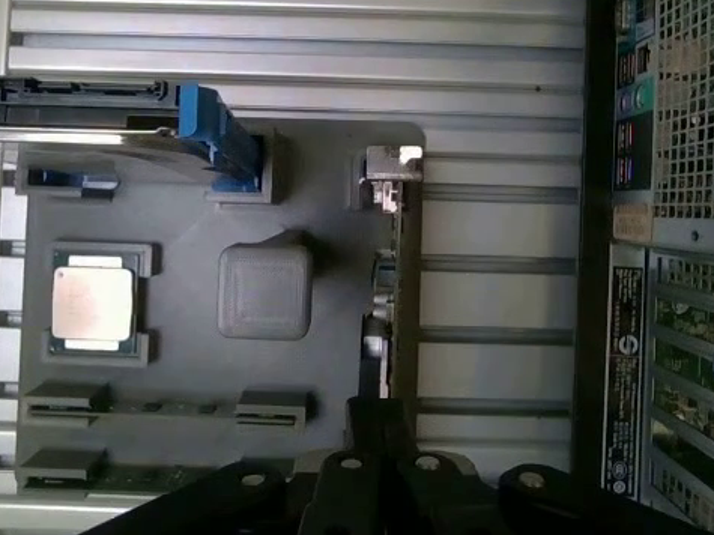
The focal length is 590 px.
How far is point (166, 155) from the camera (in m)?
0.198
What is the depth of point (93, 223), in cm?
32.1
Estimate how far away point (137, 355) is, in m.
0.305
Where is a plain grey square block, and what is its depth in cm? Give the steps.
Location: (265, 275)
Edge pixels: (265, 241), (265, 338)
Size in pixels = 338 - 241 = 97 px
True size ~ 3.0 cm
Depth = focal length * true size / size in pixels = 590 * 3.0 / 97 = 18.2 cm
